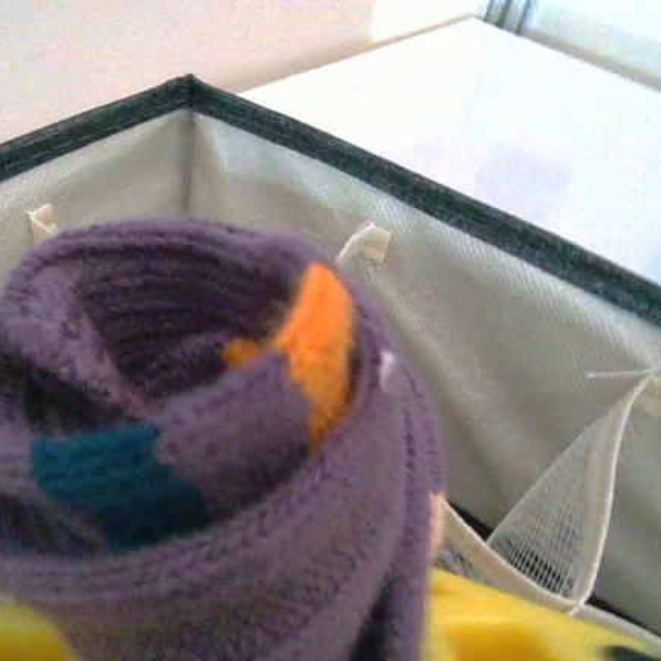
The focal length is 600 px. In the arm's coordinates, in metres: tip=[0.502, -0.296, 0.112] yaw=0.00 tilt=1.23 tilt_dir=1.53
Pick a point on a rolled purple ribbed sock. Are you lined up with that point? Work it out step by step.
Rolled purple ribbed sock: pixel (207, 488)
Where the gripper would land, going straight down: (264, 590)
Error right in the picture ≈ -0.009 m
Error up in the picture ≈ -0.011 m (measured parallel to the ground, though from here the point appears above the landing spot)
Picture right, in the arm's axes = (cos(yaw), sin(yaw)) = (cos(0.00), sin(0.00)) = (1.000, 0.000)
Picture up, in the arm's axes = (-sin(yaw), cos(yaw)) = (0.000, 1.000)
Move = error right × picture right + error up × picture up = -0.009 × (1.000, 0.000) + (-0.011) × (0.000, 1.000) = (-0.009, -0.011) m
New position = tip + move = (0.502, -0.296) + (-0.009, -0.011) = (0.493, -0.307) m
Length of the move = √((-0.009)² + (-0.011)²) = 0.014 m
Lined up (within 0.02 m)? 0.014 < 0.02, so yes
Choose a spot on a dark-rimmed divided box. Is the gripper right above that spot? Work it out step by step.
Dark-rimmed divided box: pixel (501, 308)
Where the gripper would land, going straight down: (264, 590)
Error right in the picture ≈ 0.063 m
Error up in the picture ≈ 0.078 m
Picture right, in the arm's axes = (cos(yaw), sin(yaw)) = (cos(0.00), sin(0.00)) = (1.000, 0.000)
Picture up, in the arm's axes = (-sin(yaw), cos(yaw)) = (0.000, 1.000)
Move = error right × picture right + error up × picture up = 0.063 × (1.000, 0.000) + 0.078 × (0.000, 1.000) = (0.063, 0.078) m
New position = tip + move = (0.502, -0.296) + (0.063, 0.078) = (0.565, -0.218) m
Length of the move = √(0.063² + 0.078²) = 0.100 m
Lined up (within 0.02 m)? 0.100 ≥ 0.02, so no
